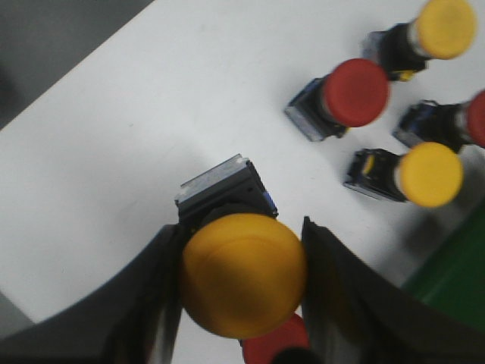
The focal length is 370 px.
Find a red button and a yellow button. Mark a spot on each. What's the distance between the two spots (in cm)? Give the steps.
Red button: at (356, 89), depth ≈ 20.6 cm
Yellow button: at (430, 170), depth ≈ 21.3 cm
Difference across the image ≈ 6.3 cm
Depth difference = 21.3 - 20.6 = 0.7 cm
Straight-line distance = √(difference across the image² + depth difference²) = √(6.3² + 0.7²) = 6.3 cm
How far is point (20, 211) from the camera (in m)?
0.244
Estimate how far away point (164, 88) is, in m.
0.262
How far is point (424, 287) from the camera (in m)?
0.221
